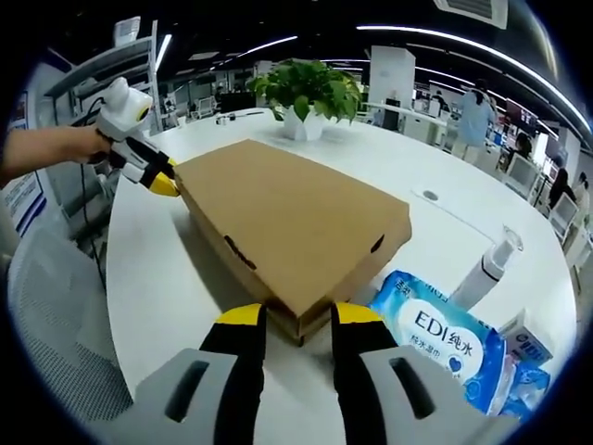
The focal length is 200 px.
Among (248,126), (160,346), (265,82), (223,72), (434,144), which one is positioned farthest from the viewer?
(223,72)

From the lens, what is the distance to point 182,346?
14.1cm

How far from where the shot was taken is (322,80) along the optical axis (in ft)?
1.56

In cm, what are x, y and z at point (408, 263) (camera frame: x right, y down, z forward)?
(14.8, 6.0, 22.7)

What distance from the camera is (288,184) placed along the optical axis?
0.645 ft

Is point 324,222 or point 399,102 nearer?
point 324,222

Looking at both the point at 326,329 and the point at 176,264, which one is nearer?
the point at 326,329

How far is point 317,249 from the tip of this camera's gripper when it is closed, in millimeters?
35

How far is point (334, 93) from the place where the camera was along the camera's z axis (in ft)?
1.54

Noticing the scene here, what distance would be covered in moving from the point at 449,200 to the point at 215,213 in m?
0.47

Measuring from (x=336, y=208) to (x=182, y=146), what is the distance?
781mm

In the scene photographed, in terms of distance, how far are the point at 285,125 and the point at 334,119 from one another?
1.656ft

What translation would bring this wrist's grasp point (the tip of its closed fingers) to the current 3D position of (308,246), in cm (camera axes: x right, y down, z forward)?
(-0.4, -3.7, 0.5)

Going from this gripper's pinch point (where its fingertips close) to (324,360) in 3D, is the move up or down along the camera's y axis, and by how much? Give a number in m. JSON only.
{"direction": "down", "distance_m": 0.072}

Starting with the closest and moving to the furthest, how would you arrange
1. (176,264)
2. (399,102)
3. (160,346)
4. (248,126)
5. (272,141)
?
(160,346) → (176,264) → (272,141) → (248,126) → (399,102)

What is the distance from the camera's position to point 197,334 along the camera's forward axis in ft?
0.51

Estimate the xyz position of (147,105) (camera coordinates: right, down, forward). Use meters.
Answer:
(-0.210, -0.159, 0.177)

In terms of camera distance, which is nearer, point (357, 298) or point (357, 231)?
point (357, 231)

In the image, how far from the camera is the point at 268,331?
165 millimetres

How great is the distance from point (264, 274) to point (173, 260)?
0.624 feet

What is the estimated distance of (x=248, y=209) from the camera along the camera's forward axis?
16.7 cm

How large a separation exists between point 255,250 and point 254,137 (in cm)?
65.2

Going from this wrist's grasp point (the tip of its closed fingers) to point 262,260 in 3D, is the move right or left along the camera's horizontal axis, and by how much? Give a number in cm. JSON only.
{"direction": "left", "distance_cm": 3.4}

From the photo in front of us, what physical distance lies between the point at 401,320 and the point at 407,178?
394 millimetres

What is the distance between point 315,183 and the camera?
0.20 m

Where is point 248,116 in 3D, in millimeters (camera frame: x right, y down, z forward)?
(-327, -689, 1156)

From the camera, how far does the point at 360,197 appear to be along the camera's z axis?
0.566 ft
